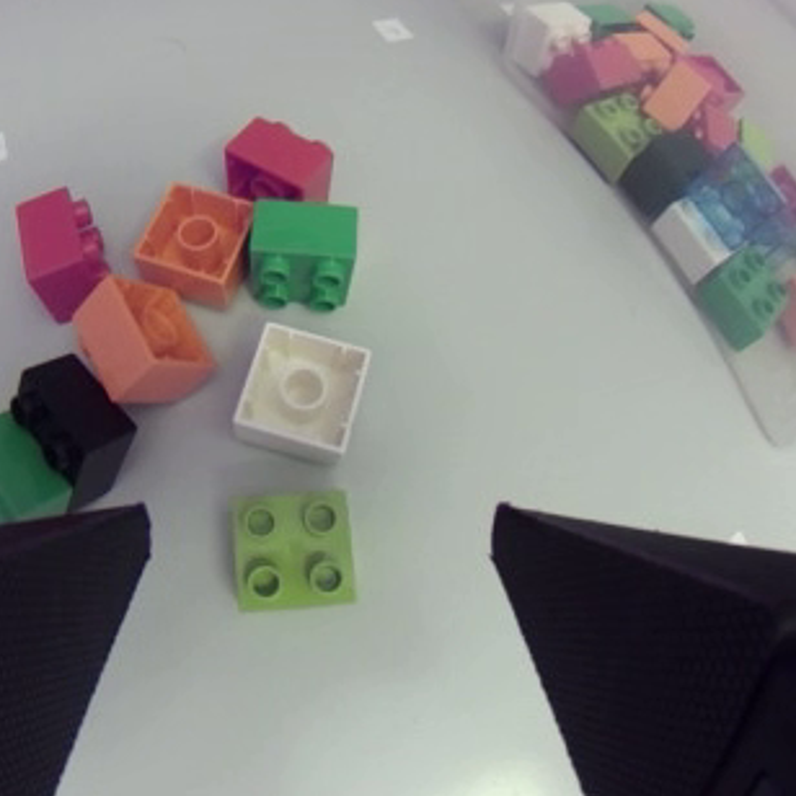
Input: How far from the white brick located at (306,391) is the lime brick located at (295,549)?
Output: approximately 4.6 cm
Input: Is the lime brick located at (295,549) more than 6 cm wide, edge to edge? (yes/no)
Output: no
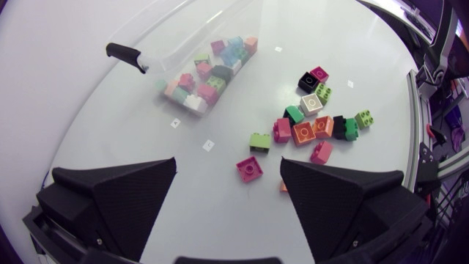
Input: Is the red duplo brick more than 4.7 cm wide, edge to edge? (yes/no)
Output: no
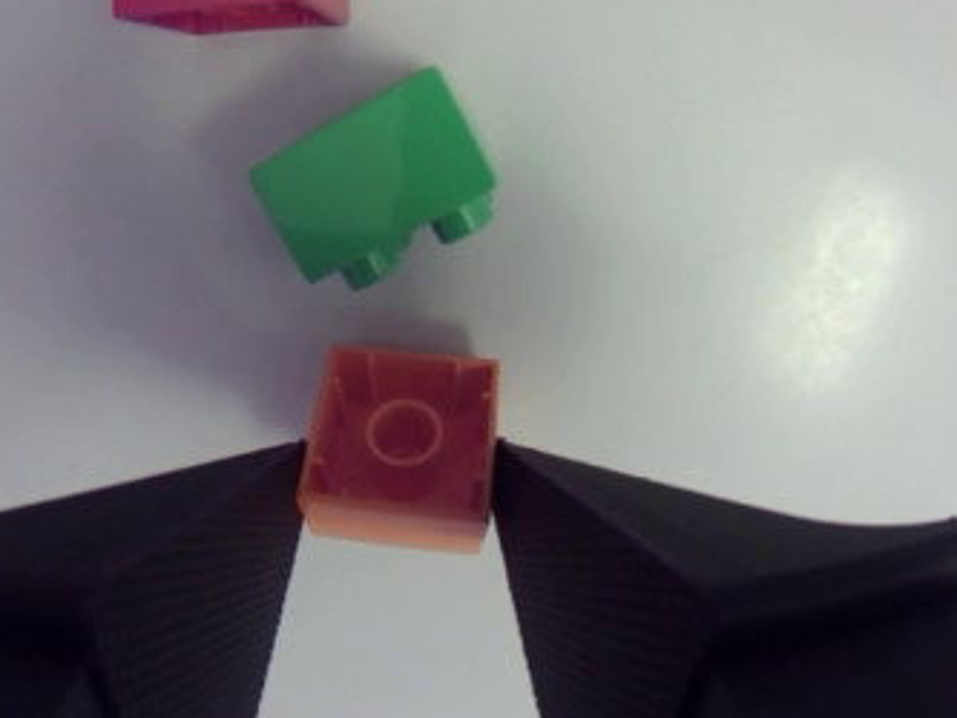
Input: Is the green brick located at (372,176) more than 4 cm wide, edge to edge? (yes/no)
Output: no
